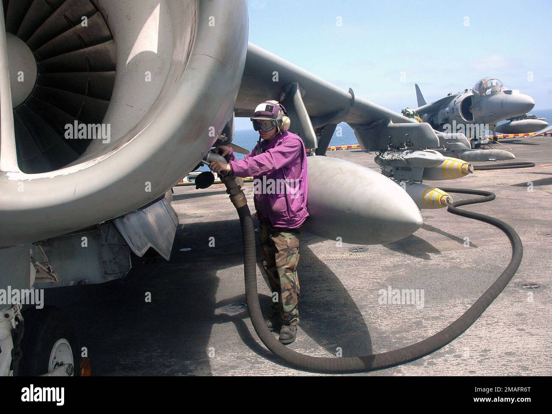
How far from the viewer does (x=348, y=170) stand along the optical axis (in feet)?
12.7

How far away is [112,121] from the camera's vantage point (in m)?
2.70

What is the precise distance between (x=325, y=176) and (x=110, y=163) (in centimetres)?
241

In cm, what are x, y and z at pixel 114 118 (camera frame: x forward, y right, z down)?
(270, -107, -58)

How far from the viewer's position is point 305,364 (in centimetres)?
318

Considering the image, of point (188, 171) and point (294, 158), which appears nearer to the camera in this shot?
point (188, 171)

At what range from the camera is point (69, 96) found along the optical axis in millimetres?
3434

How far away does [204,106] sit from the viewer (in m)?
2.05

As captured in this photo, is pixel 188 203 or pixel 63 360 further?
pixel 188 203

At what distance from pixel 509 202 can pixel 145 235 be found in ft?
25.9

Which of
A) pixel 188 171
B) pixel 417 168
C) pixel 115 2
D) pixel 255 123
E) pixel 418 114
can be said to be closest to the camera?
pixel 188 171

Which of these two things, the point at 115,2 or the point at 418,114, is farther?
the point at 418,114

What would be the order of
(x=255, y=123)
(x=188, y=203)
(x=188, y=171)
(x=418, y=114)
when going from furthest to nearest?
(x=418, y=114) → (x=188, y=203) → (x=255, y=123) → (x=188, y=171)

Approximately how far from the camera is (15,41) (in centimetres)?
294

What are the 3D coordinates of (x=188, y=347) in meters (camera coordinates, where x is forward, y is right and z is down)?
(3.61, -0.77, 1.24)

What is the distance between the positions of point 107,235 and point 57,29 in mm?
1653

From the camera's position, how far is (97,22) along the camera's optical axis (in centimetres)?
307

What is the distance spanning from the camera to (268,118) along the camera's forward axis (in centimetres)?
376

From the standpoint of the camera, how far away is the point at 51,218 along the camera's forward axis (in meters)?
1.89

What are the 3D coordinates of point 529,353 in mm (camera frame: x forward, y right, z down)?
(3203, 1984, 1152)

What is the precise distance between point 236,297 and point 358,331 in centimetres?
158

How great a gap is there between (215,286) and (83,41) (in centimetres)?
311

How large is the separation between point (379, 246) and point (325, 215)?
2.99 meters
